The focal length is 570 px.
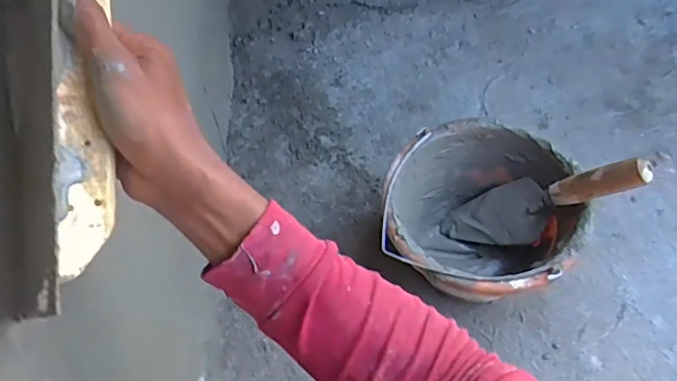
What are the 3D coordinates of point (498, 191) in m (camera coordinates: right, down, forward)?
(0.231, 0.002, 0.823)

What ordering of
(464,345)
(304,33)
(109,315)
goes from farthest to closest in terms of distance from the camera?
(304,33) → (109,315) → (464,345)

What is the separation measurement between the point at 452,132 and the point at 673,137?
0.428 meters

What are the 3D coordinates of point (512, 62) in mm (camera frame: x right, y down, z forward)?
(318, -235, 1043)

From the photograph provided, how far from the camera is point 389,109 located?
1.007m

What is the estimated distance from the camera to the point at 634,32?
1.075 m

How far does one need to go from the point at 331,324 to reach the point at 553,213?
491mm

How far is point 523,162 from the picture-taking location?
30.80 inches

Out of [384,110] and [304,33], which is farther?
[304,33]

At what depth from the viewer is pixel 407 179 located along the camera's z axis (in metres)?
0.772

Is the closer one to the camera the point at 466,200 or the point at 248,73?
the point at 466,200

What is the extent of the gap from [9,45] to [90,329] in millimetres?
209

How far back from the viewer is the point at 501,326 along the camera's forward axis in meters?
0.779

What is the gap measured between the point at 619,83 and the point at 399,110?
404mm

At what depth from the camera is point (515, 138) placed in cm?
76.9

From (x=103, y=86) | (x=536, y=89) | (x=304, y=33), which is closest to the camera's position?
(x=103, y=86)

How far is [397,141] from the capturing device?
97.1cm

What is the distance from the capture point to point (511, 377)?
1.178 feet

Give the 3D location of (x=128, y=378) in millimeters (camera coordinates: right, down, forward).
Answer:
(-176, 158, 479)

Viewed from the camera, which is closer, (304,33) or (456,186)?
(456,186)

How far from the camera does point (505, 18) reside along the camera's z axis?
112.6 centimetres

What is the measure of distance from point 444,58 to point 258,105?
1.177 ft

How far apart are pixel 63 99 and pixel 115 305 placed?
0.715 feet
